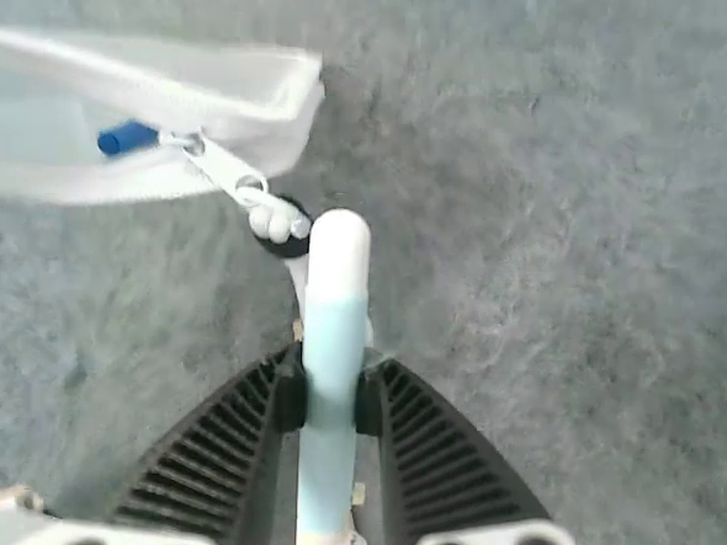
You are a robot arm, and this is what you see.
Q: Camera-to-surface at x=527, y=423 range, in cm? Use a full sentence.
A: From the look of it, the surface at x=527, y=423 is 28.2 cm from the camera.
Q: What depth would a depth sensor at the camera report for the pale pen @ x=334, y=287, in cm? Use a full sentence.
A: The distance from the camera to the pale pen @ x=334, y=287 is 12.4 cm.
Q: what is distance of the surface at x=250, y=410 to the camera
(in cm) Use a full sentence.
A: The distance between the camera and the surface at x=250, y=410 comes out to 11.1 cm.
Q: From where this photo was taken, how far away is the surface at x=121, y=457, in cm? Use a full sentence.
A: The camera sees the surface at x=121, y=457 at a depth of 29.7 cm.
Q: Need depth of the surface at x=148, y=508 from the camera. (in cm) Use a full sentence.
A: The z-distance from the camera to the surface at x=148, y=508 is 8.4 cm.
Q: For this image, determine the depth of the surface at x=207, y=297. (in cm) Use a full sentence.
A: The surface at x=207, y=297 sits 31.6 cm from the camera.
